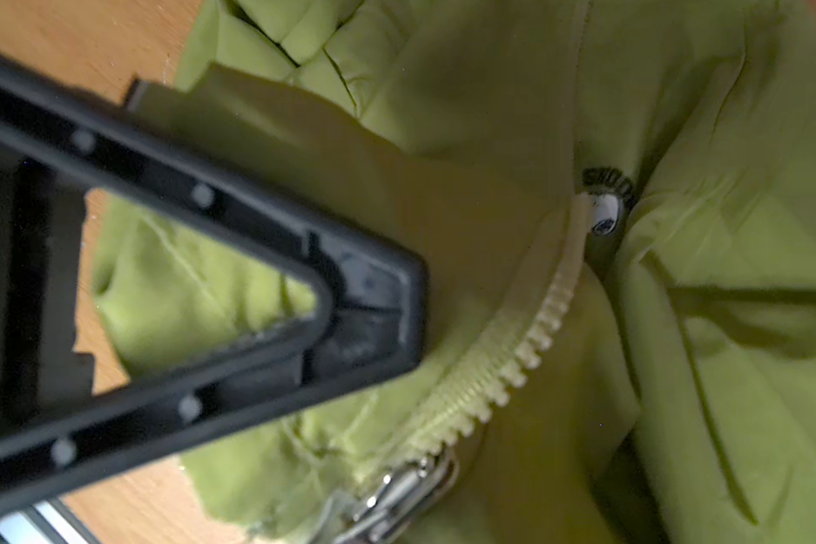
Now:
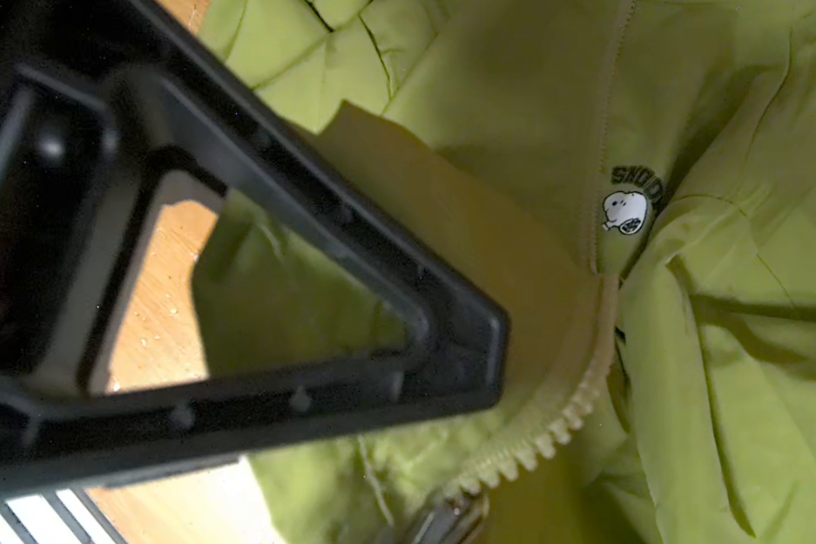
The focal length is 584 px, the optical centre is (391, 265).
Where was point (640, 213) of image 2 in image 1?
[613, 213]
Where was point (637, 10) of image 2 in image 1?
[594, 16]
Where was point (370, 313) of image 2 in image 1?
moved
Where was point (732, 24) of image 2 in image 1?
[687, 20]
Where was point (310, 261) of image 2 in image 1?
moved
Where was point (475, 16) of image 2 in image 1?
[435, 38]
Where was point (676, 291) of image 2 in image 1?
[653, 286]
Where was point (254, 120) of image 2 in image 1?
moved
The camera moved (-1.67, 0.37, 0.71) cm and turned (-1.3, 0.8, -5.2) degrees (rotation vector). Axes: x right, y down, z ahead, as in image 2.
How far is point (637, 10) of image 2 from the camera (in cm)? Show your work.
Match in image 1: (594, 16)
Lens distortion: small, but non-square pixels can throw off triangulation
Depth by eye ≈ 36.9 cm
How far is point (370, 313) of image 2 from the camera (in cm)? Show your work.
Match in image 1: it moved, so can't triangulate
Depth by eye ≈ 10.4 cm
